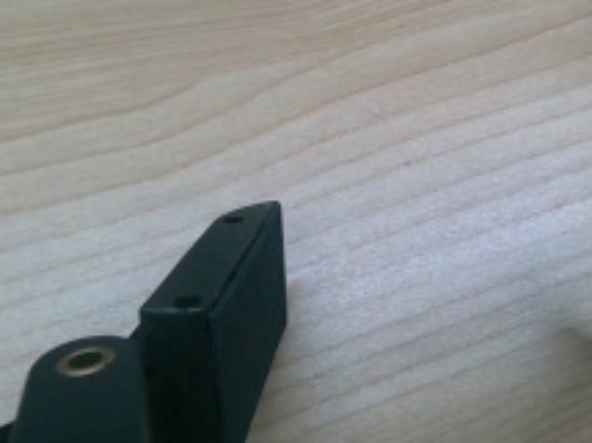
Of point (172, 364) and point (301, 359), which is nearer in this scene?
point (172, 364)

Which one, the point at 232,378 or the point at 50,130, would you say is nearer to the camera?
the point at 232,378

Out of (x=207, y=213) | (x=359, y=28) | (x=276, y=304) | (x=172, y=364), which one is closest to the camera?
(x=172, y=364)

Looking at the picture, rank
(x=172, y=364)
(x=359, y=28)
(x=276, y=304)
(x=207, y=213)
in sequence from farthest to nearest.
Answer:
(x=359, y=28) → (x=207, y=213) → (x=276, y=304) → (x=172, y=364)

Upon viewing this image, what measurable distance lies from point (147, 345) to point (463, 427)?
58 mm

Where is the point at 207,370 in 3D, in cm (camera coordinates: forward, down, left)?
(6.8, 1.6, 0.9)

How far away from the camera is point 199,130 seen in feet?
0.434

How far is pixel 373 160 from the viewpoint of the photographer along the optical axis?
126mm

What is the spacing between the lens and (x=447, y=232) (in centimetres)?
11.6

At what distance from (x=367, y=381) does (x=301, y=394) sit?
0.038 ft

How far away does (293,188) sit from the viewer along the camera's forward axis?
12.4cm

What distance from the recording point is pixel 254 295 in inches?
3.17

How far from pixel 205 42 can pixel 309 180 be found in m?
0.045

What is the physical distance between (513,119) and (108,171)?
0.087m

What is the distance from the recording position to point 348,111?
132 mm

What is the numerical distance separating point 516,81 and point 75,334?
10.6 cm

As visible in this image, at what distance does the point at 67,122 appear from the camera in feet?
0.445

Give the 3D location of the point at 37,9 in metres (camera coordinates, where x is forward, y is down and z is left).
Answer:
(0.152, -0.050, 0.061)

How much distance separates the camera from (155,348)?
0.069 metres

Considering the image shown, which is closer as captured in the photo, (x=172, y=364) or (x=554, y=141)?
(x=172, y=364)

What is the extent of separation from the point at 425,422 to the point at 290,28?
0.095m

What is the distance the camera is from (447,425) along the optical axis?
9.9 centimetres

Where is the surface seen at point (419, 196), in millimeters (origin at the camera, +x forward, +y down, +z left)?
(121, -5, -26)
